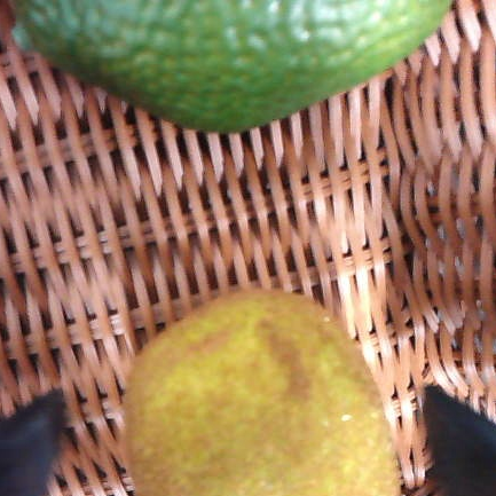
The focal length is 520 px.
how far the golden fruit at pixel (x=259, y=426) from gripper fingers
2.9 centimeters

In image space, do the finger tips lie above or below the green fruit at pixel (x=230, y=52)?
below

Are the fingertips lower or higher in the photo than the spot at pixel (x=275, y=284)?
lower

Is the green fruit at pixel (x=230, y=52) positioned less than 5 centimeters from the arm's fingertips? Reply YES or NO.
NO

